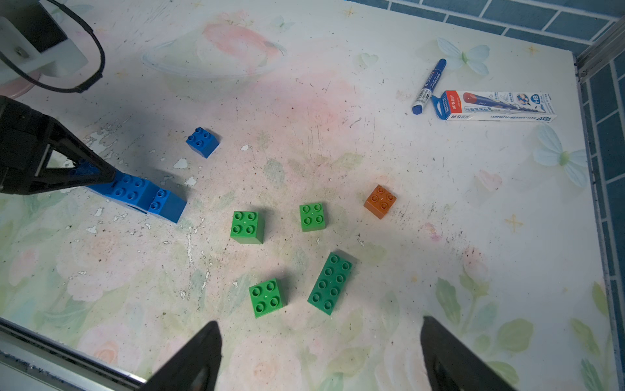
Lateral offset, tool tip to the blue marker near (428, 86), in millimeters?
Looks like 188 millimeters to the right.
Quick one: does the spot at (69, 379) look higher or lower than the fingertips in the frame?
In the frame, the spot at (69, 379) appears lower than the fingertips.
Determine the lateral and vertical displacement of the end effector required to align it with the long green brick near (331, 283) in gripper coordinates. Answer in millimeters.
Shift 18 millimeters to the right and 115 millimeters down.
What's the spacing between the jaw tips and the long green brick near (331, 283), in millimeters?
approx 179 millimeters
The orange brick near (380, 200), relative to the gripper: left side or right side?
Going by the photo, right.
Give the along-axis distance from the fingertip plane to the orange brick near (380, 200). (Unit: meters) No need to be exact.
Approx. 0.21 meters.
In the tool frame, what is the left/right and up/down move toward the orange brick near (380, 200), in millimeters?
The alignment correction needed for the orange brick near (380, 200) in the tool frame is 88 millimeters to the right and 47 millimeters down.
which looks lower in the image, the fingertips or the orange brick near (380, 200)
The fingertips are lower in the image.
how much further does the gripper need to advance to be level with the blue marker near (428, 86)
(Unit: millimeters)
Around 352 millimeters to go.
